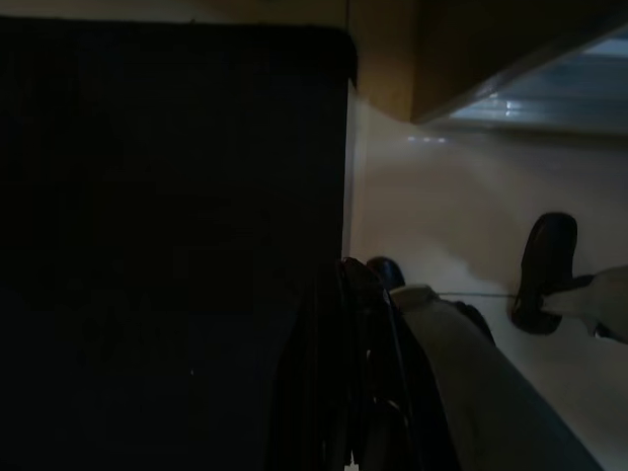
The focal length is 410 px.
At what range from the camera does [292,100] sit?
0.574 meters

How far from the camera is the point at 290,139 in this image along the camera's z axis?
1.893 feet

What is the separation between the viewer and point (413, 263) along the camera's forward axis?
61.0 cm

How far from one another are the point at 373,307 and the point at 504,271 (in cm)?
59.9

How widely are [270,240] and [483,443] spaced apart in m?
0.524

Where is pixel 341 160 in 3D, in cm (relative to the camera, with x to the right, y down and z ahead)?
(3.9, -10.6, 58.0)

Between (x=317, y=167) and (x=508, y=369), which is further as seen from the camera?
(x=317, y=167)

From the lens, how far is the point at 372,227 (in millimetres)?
608

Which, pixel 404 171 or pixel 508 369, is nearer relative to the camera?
pixel 508 369

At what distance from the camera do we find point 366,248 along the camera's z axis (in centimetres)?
61.1

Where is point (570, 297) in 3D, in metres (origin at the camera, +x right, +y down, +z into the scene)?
(0.337, 0.081, 0.532)

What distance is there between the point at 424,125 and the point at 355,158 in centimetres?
11.0

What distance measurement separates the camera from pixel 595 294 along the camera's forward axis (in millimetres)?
496

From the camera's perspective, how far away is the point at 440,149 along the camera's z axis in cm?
59.9

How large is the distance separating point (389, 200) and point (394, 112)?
0.128 meters

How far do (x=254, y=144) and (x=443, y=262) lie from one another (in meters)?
0.324

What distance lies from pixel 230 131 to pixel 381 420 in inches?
21.94

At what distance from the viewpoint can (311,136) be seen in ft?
1.892

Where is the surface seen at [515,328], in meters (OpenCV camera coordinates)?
(0.305, 0.141, 0.619)

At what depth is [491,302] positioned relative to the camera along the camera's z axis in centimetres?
61.7

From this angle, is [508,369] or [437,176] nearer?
[508,369]
